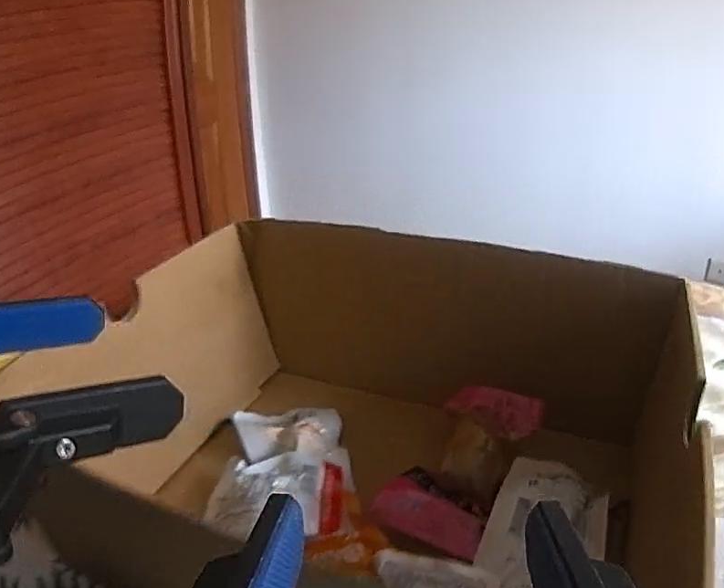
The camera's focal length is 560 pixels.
Q: How far from the camera would you say the surface at <191, 103> is?
a) 117.1 cm
b) 201.1 cm
A: a
Q: Distance of the surface at <113, 500> from the lens?
a) 35.5 cm
b) 16.9 cm
c) 8.0 cm
A: b
Q: Could you estimate how far the surface at <345, 138> is from the camera?
a) 210.6 cm
b) 110.4 cm
A: a
Q: How far away does the surface at <344, 160> sit from the point where this was shot?
a) 215.0 cm
b) 115.6 cm
A: a
Q: Is the gap between the camera and the surface at <186, 482> smaller than 60 cm?
a) No
b) Yes
A: b
Q: Which lies at a shorter distance from the camera: the surface at <501, 579> or the surface at <482, 70>?
a) the surface at <482, 70>
b) the surface at <501, 579>
A: b
